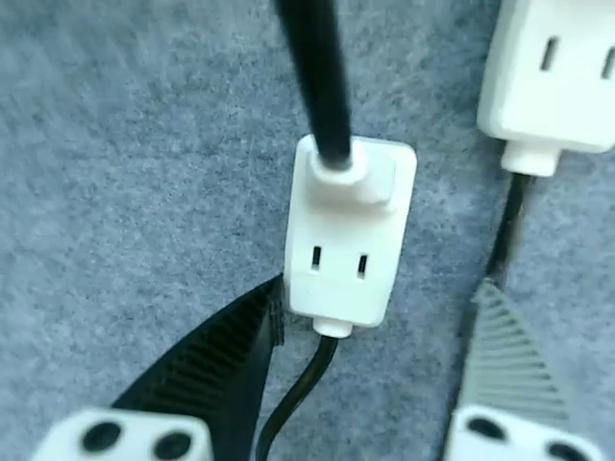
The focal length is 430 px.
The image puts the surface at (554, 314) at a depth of 12 cm.
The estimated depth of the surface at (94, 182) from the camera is 14 cm.
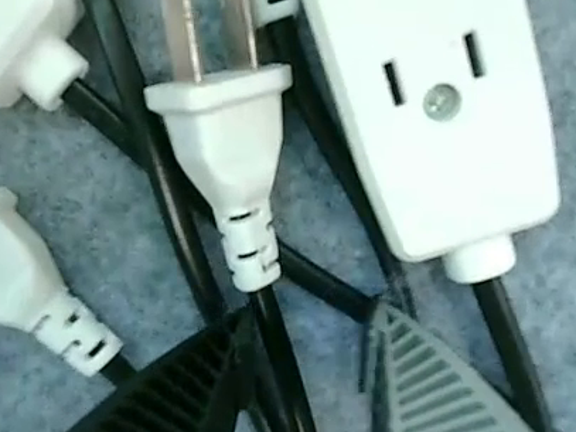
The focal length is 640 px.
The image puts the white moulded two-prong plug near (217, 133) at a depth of 11 cm.
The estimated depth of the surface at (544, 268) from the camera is 14 cm.
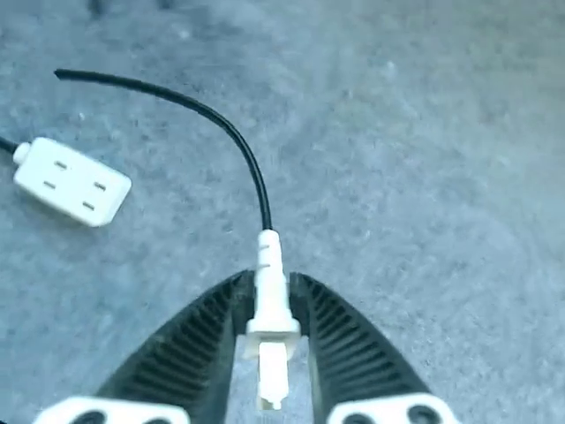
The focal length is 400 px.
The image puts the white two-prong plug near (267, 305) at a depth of 11 cm.
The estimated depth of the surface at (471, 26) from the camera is 26 cm.
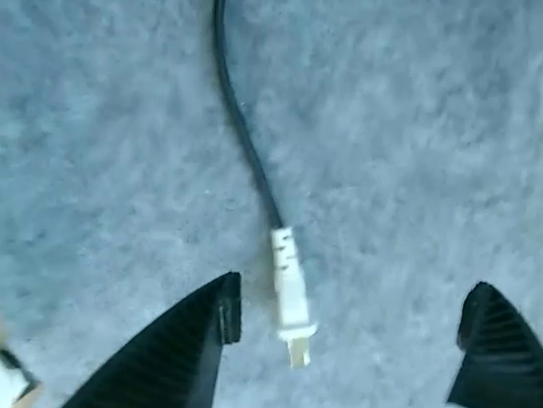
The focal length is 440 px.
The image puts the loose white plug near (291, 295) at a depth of 17 cm.
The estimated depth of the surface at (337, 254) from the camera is 17 cm.
